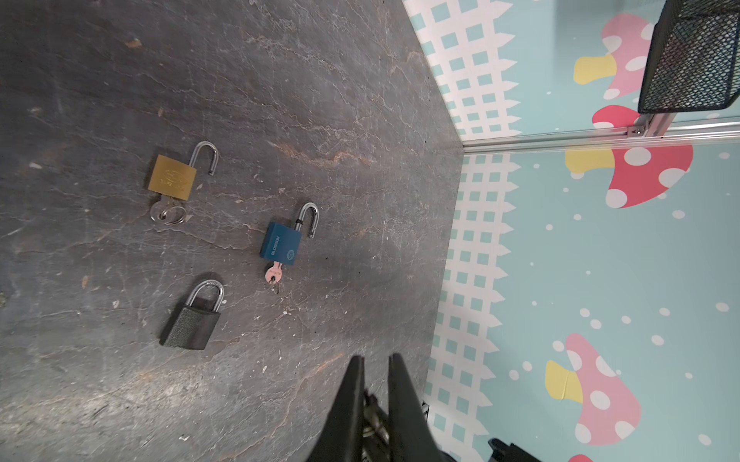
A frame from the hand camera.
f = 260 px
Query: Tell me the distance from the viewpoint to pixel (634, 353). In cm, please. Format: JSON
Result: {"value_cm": 53.5}
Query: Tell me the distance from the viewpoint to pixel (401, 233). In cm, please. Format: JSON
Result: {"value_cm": 50.4}
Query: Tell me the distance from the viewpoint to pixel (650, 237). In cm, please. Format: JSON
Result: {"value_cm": 57.3}
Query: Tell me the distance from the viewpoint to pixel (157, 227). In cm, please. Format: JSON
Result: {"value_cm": 18.8}
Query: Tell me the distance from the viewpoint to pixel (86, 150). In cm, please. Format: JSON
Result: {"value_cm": 15.7}
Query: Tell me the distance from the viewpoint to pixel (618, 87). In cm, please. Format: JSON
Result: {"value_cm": 54.8}
